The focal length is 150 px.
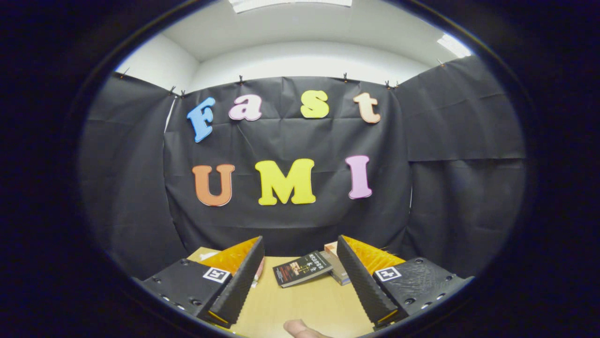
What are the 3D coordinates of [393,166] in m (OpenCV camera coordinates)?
(0.631, -0.040, 0.940)

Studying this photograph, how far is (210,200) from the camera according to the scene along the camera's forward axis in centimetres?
84.8

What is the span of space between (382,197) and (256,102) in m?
1.141

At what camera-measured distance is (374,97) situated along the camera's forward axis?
3.194 ft

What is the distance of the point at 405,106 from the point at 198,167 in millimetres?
1646

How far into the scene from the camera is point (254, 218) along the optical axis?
2.815ft

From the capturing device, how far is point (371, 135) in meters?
0.933

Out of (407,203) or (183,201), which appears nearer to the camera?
(183,201)

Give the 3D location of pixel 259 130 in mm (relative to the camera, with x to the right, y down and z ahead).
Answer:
(-281, -294, 886)

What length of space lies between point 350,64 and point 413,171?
1221mm

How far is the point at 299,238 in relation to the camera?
2.810ft

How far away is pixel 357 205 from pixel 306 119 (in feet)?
2.349

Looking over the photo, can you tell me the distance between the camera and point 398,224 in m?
0.904

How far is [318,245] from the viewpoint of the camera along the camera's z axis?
862mm

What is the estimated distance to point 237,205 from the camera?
2.813 ft

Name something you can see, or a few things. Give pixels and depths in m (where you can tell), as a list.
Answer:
- pale wooden worktop (300,305)
- dark paperback book (302,269): 0.541 m
